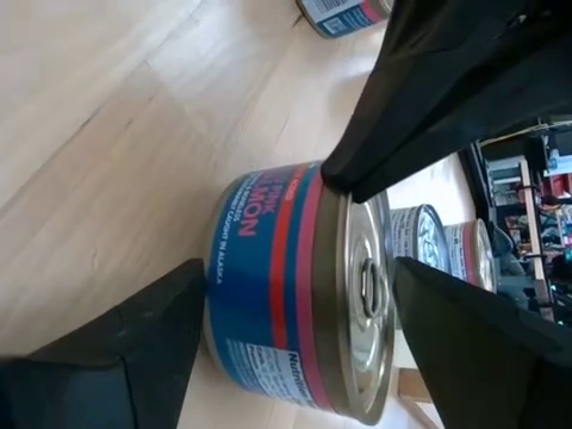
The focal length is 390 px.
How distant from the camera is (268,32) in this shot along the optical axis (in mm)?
199

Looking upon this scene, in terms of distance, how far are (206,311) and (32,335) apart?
48 millimetres

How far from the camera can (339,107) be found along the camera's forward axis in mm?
260

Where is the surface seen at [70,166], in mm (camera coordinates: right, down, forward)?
(-58, -13, 100)

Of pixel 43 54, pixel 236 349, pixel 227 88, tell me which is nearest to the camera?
pixel 43 54

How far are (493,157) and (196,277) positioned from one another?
14.266 ft

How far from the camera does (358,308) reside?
11.1 cm

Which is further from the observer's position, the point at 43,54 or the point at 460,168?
the point at 460,168

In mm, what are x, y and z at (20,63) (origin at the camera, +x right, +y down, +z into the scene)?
(-67, -38, 92)

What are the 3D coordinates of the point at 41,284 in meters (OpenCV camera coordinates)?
(-0.060, 0.017, 0.090)

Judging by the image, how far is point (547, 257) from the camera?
3298 millimetres

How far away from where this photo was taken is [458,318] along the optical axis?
0.078 m

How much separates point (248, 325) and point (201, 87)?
92 millimetres

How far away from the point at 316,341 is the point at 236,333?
2.6 centimetres

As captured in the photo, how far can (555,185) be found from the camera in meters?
3.559

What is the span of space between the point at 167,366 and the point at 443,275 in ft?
0.211

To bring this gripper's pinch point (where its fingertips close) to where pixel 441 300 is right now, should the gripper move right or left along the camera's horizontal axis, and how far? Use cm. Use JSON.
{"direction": "right", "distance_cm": 3.1}

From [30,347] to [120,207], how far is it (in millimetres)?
43

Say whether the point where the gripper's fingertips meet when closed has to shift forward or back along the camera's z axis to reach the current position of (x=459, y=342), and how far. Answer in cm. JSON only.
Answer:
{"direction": "back", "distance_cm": 3.2}

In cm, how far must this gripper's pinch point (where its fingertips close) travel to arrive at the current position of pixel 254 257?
1.3

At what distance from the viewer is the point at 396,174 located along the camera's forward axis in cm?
11.4

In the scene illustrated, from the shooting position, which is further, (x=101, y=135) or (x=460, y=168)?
(x=460, y=168)

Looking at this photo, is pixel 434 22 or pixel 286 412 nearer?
pixel 434 22

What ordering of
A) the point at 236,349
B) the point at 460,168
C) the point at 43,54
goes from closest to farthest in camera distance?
the point at 43,54 → the point at 236,349 → the point at 460,168

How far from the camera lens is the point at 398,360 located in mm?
281

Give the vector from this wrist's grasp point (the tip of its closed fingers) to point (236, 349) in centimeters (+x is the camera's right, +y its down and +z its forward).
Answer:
(-1.7, 2.3, 0.8)

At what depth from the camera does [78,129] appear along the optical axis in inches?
4.08
